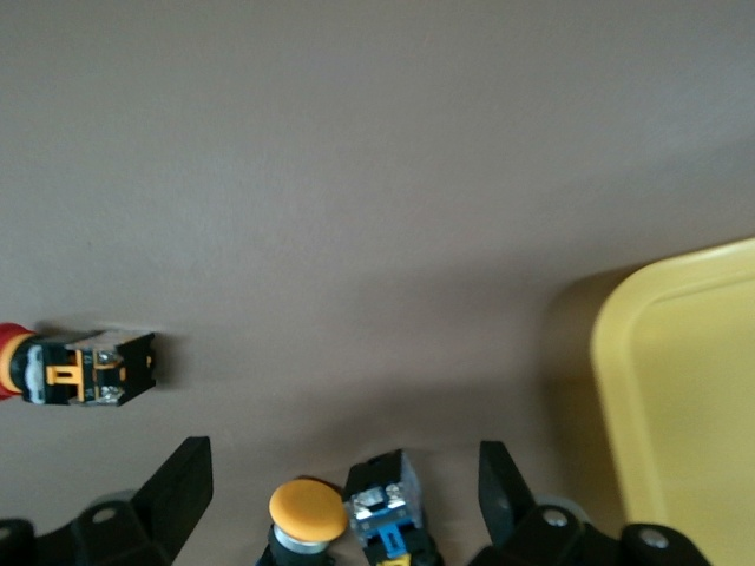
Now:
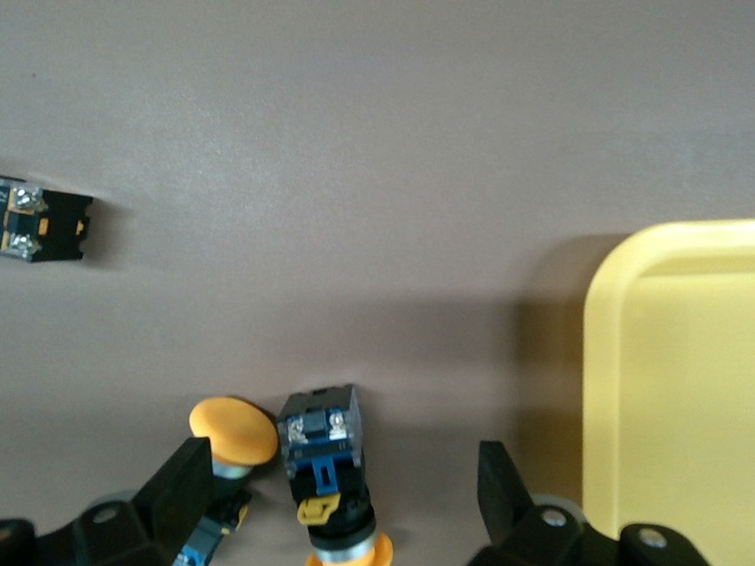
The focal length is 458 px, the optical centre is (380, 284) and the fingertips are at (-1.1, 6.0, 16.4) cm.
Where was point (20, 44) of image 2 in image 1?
[74, 221]
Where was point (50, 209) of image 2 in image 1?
[125, 359]
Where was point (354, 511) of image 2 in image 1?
[424, 564]
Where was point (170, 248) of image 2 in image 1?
[225, 361]
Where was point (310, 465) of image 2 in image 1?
[378, 533]
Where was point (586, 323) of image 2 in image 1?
[601, 364]
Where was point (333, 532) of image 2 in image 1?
out of view
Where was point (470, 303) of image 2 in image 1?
[492, 362]
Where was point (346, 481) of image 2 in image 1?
[412, 543]
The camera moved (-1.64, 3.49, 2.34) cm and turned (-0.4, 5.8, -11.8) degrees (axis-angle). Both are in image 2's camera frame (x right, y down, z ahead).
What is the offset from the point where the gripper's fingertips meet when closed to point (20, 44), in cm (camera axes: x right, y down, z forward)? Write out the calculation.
Same point in image 1: (74, 221)
Lens distortion: small
With the camera's turn undone = (74, 221) rotated by (0.4, -5.8, 11.8) degrees = (24, 142)
Parallax in y = 142 - 44 = 98 px
Pixels from centre = 142 - 284 = -142 px
Depth = (focal length · move down - pixels from centre · move ahead) / parallax = (458 · 3.49 - (-142) · 2.34) / 98 = (1598.42 - (-332.28)) / 98 = 1930.7 / 98 = 19.7 cm
Right of the camera ≈ -15.6 cm
Down from the camera ≈ -10.5 cm
From the fingertips = (right, down, depth) - fingertips = (-15.6, -10.5, 19.7) - (-1.1, 6.0, 16.4) = (-14.5, -16.5, 3.3) cm
Between the fingers? no
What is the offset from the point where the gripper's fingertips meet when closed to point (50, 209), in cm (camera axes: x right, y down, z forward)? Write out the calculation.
Same point in image 1: (125, 359)
Lens distortion: small
With the camera's turn undone = (125, 359) rotated by (0.4, -5.8, 11.8) degrees = (50, 298)
Parallax in y = 298 - 209 = 89 px
Pixels from centre = 298 - 284 = 14 px
Depth = (focal length · move down - pixels from centre · move ahead) / parallax = (458 · 3.49 - 14 · 2.34) / 89 = (1598.42 - 32.76) / 89 = 1565.66 / 89 = 17.6 cm
Right of the camera ≈ -12.9 cm
Down from the camera ≈ -2.9 cm
From the fingertips = (right, down, depth) - fingertips = (-12.9, -2.9, 17.6) - (-1.1, 6.0, 16.4) = (-11.8, -8.9, 1.2) cm
Between the fingers? no
